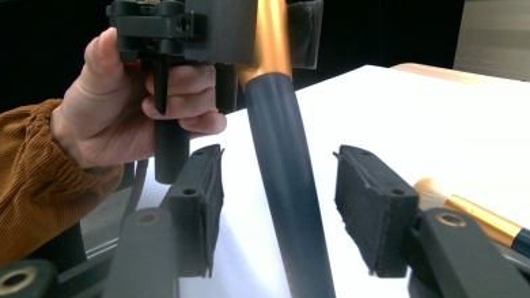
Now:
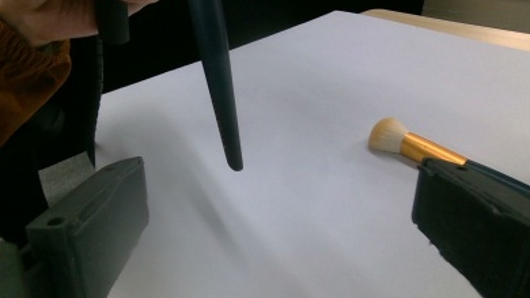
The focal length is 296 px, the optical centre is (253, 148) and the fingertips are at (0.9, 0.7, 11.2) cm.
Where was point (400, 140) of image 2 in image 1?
[443, 202]
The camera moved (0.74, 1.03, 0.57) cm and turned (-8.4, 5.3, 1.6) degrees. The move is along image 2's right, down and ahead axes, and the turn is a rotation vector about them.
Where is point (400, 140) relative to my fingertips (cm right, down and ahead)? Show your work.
Match in image 1: (443, 202)
Lens distortion: small
With the camera's turn undone = (443, 202) rotated by (8.4, -5.3, -1.6) degrees = (405, 152)
Disparity in y = 152 - 140 = 12 px
Pixels from centre = 152 - 148 = 4 px
Depth = (focal length * move down - pixels from centre * move ahead) / disparity = (296 * 1.03 - 4 * 0.57) / 12 = (304.88 - 2.28) / 12 = 302.6 / 12 = 25.2 cm
Right of the camera = (x - centre x) * depth / focal length = (400 - 253) * 25.2 / 296 = 12.5 cm
Down from the camera = (y - centre y) * depth / focal length = (140 - 148) * 25.2 / 296 = -0.7 cm
From the fingertips = (right, down, depth) - fingertips = (12.5, -0.7, 25.2) - (0.9, 0.7, 11.2) = (11.6, -1.4, 14.0) cm
Between the fingers? no
